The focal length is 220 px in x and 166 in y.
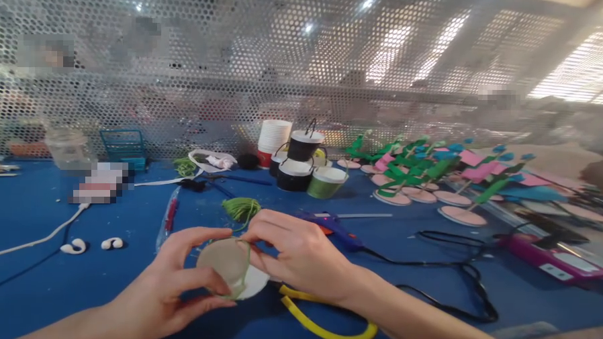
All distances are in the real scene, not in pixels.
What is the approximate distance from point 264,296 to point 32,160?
660 millimetres

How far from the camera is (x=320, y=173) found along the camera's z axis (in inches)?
19.76

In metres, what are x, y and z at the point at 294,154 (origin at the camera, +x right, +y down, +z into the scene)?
(-0.019, -0.046, 0.533)

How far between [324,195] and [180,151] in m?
0.416

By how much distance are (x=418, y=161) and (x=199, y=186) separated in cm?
44.4

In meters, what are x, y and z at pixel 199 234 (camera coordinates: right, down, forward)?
(-0.087, 0.075, 0.168)

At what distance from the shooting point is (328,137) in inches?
49.82

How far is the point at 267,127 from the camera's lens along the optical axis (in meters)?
0.568

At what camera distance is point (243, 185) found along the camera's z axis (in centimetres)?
49.7

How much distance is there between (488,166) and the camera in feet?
2.099

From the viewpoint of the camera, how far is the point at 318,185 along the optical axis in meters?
0.496

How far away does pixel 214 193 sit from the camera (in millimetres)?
433

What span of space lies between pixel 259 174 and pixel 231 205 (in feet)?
0.732

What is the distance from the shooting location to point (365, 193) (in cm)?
61.0

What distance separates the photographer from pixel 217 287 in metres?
0.154

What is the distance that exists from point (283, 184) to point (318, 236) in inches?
12.80

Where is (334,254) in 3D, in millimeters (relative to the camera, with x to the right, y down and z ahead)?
(26, 93, 188)
